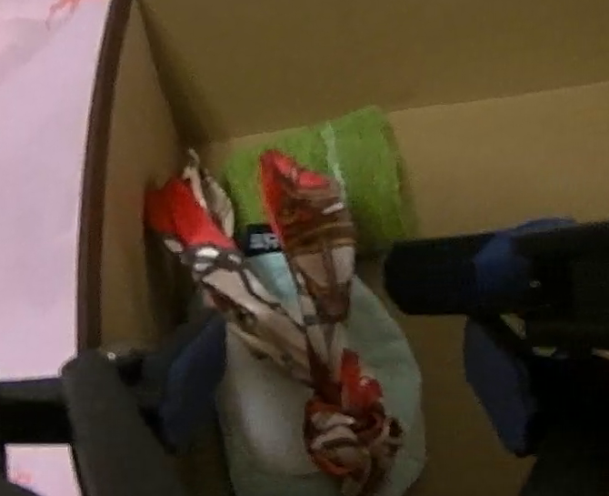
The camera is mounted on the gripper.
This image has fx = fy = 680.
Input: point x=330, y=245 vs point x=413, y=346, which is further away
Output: point x=413, y=346
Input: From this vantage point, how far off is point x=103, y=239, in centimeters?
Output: 18.6 cm
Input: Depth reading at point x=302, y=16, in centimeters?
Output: 27.0 cm
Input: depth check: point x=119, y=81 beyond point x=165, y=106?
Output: no
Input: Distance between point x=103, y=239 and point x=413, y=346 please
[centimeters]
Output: 13.3 cm
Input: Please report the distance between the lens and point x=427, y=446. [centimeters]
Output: 24.4 cm
